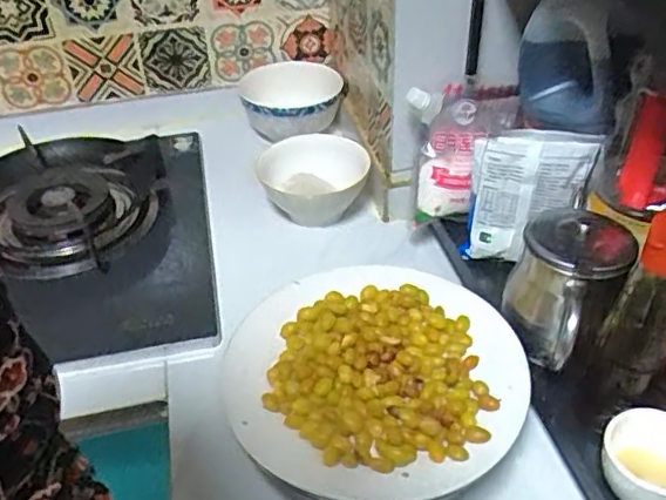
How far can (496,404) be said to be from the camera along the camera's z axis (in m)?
0.505

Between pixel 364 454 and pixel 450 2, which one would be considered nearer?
pixel 364 454

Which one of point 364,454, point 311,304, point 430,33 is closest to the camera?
point 364,454

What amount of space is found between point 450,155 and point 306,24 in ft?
1.376

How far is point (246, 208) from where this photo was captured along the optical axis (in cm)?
102.0

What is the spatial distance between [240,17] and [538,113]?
538 millimetres

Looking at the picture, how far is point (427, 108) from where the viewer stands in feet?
2.305

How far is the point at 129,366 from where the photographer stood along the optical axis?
0.663 metres

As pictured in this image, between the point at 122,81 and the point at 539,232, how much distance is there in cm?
70.5

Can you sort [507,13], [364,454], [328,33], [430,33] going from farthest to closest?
[328,33] → [430,33] → [507,13] → [364,454]

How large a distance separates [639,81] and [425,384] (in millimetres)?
301

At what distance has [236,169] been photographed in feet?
3.293

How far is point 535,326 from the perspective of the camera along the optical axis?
1.864 feet

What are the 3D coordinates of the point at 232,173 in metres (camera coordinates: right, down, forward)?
(-0.153, -0.117, 1.007)

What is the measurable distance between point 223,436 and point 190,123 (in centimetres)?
56.3

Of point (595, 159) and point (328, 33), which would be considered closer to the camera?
point (595, 159)

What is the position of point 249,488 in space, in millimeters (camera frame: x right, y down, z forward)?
(-71, 202, 558)

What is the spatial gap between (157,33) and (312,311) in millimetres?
597

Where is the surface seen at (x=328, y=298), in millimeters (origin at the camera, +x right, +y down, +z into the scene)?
(-4, 44, 600)

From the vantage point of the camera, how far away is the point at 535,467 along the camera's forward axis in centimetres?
54.9

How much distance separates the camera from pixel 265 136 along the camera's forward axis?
0.969 m

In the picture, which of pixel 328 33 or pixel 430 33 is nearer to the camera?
pixel 430 33

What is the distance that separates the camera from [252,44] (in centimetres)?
102.3
